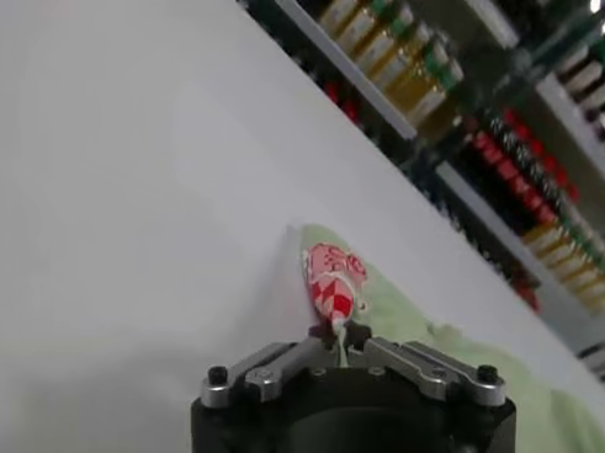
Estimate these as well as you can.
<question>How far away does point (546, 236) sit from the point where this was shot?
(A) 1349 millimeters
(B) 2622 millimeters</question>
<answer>A</answer>
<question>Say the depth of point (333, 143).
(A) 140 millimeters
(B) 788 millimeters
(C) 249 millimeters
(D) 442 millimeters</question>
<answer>D</answer>
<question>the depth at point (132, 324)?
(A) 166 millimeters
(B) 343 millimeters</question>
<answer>A</answer>
